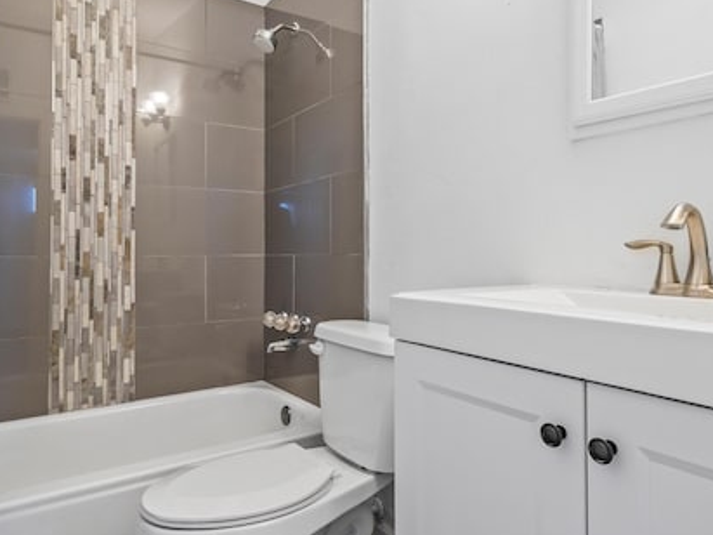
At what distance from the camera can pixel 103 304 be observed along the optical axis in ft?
6.40

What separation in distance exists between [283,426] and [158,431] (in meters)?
0.49

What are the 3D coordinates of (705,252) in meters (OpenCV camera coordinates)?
(0.58, -0.03, 0.86)

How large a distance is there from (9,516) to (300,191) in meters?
1.35

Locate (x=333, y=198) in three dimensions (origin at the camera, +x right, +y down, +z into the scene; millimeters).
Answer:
(-84, -250, 1831)

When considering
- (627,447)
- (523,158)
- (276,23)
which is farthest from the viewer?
(276,23)

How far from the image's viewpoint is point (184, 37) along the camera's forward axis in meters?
2.09

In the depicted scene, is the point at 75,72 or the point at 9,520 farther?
the point at 75,72

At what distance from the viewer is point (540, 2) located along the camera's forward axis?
114 centimetres

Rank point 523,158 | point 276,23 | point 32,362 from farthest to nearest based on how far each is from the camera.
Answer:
1. point 276,23
2. point 32,362
3. point 523,158

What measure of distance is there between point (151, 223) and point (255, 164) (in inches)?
20.8

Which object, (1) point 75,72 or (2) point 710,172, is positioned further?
(1) point 75,72

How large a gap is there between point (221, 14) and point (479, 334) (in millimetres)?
2004

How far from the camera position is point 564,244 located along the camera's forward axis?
111 cm

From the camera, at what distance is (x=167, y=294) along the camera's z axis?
6.83 feet

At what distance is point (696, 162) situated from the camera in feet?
2.98

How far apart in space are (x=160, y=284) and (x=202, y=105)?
30.5 inches

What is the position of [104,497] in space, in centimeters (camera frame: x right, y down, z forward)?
(-64, 58, 130)

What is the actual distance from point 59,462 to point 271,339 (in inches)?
34.8

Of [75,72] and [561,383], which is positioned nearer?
[561,383]

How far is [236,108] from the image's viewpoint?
2218 mm

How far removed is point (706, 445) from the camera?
0.54 metres

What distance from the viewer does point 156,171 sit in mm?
2045
